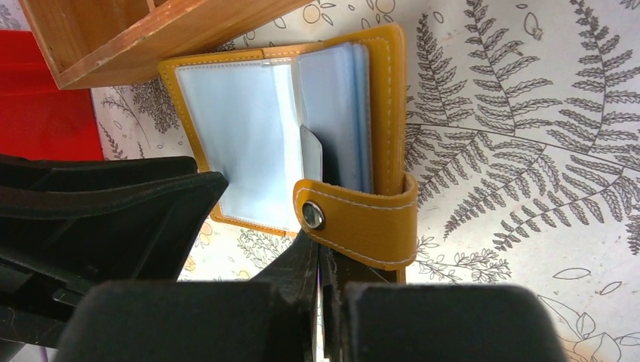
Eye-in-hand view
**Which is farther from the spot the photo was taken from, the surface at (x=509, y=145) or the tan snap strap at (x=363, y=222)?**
the surface at (x=509, y=145)

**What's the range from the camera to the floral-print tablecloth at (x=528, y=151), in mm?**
about 125 millimetres

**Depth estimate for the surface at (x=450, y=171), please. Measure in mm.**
about 141 millimetres

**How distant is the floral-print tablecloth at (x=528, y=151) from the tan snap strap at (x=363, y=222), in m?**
about 0.077 metres

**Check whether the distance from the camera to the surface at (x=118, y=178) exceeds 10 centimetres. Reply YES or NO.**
YES

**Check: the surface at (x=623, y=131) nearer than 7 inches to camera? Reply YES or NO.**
YES

